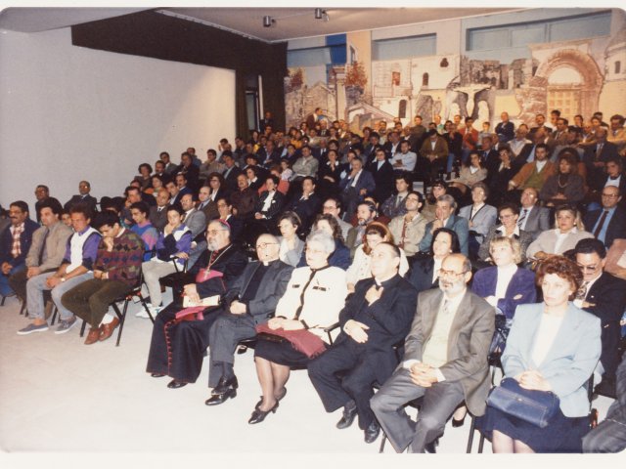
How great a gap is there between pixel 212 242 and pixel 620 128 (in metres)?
7.46

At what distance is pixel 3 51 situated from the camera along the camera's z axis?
7797mm

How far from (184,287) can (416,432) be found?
2396 mm

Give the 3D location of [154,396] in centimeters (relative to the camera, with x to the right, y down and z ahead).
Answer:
(-126, 129, 361)

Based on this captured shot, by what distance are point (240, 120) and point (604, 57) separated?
9087 mm

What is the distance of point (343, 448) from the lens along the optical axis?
2.94m

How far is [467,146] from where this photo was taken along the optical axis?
34.1 feet

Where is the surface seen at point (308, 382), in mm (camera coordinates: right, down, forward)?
(-36, 1223, 3756)

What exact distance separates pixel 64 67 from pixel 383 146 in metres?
6.52

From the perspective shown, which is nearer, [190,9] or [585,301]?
[585,301]

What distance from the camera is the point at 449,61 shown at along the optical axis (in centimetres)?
1192

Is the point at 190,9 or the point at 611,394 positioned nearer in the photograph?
the point at 611,394

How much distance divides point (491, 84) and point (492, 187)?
17.2 feet

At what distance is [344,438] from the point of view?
3.03 m

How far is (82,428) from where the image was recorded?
127 inches

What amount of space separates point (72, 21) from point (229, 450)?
706 cm

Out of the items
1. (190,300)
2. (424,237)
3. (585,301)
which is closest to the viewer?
(585,301)

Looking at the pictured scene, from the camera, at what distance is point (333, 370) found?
3025 millimetres

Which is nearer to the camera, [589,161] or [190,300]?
[190,300]

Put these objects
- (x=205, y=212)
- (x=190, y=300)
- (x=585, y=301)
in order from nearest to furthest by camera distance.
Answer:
(x=585, y=301)
(x=190, y=300)
(x=205, y=212)

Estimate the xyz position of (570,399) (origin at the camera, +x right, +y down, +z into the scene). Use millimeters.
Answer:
(1364, 872, 2408)

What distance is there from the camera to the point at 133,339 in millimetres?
4645

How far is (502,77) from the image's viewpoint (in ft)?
37.1
